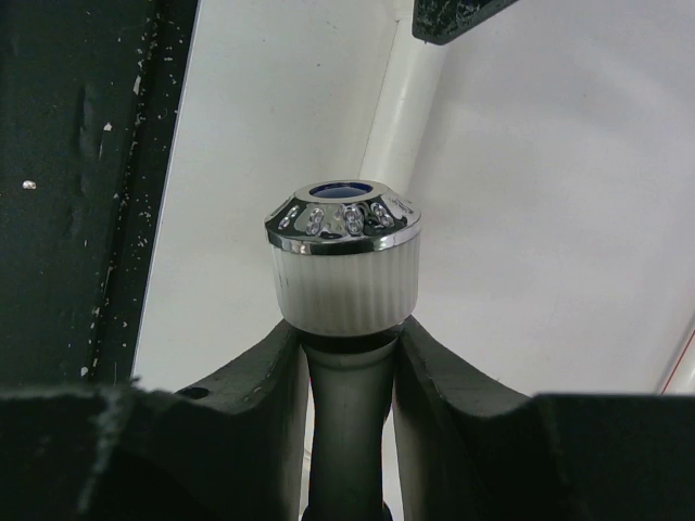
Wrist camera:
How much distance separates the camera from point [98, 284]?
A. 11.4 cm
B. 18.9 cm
B.
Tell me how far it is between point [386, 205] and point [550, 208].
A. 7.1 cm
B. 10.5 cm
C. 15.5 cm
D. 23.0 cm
D.
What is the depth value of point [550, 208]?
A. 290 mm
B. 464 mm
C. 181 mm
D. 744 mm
A.
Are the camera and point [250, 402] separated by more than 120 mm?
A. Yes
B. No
B.
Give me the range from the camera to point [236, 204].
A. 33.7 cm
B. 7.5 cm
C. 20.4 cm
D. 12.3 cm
C.
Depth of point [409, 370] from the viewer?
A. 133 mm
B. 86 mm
B.
